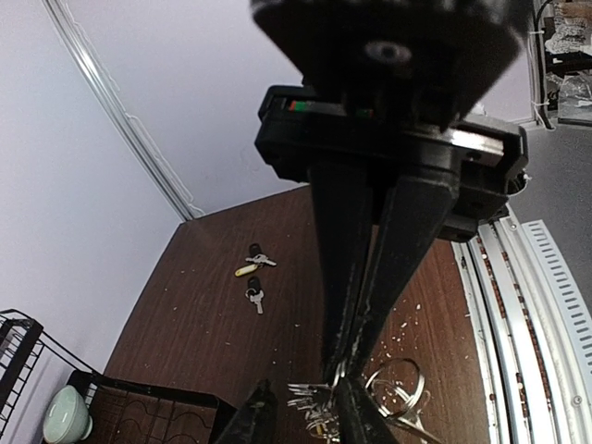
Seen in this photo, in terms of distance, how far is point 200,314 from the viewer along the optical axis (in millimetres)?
553

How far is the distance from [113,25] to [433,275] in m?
0.89

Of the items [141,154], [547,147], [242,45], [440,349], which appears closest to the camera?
[440,349]

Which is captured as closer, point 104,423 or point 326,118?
point 326,118

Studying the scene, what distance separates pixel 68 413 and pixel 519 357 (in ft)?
2.21

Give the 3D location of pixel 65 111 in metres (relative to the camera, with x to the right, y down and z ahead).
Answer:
(-0.587, -0.293, 0.566)

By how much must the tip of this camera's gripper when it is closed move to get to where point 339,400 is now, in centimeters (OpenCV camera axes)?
(0.9, -0.6, -1.7)

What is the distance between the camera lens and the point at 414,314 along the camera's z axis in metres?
0.39

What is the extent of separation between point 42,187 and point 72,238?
0.13 m

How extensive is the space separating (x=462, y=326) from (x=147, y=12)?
0.87 meters

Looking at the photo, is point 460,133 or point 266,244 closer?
point 460,133

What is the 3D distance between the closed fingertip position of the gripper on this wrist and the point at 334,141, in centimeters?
8.2

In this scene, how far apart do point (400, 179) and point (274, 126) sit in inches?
1.84

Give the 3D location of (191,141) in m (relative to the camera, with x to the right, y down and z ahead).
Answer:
(-0.304, -0.239, 0.775)

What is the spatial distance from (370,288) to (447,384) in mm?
295

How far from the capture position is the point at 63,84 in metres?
0.56

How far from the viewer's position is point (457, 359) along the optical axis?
315 mm

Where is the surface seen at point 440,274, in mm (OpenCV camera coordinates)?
(195, 62, 415)

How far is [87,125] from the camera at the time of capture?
0.63 meters

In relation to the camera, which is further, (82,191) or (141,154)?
(141,154)

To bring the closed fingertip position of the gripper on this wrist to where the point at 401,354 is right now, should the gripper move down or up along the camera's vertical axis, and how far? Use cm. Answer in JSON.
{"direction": "down", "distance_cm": 10.1}

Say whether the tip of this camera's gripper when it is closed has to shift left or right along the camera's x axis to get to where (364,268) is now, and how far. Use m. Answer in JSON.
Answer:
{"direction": "right", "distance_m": 0.018}

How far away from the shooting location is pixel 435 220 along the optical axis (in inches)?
3.45

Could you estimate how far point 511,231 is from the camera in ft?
1.33

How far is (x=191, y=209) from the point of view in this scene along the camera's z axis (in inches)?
36.26

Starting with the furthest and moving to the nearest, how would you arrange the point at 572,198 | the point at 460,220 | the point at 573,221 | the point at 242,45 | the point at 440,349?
the point at 242,45
the point at 572,198
the point at 573,221
the point at 440,349
the point at 460,220

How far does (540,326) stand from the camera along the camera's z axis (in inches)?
11.35
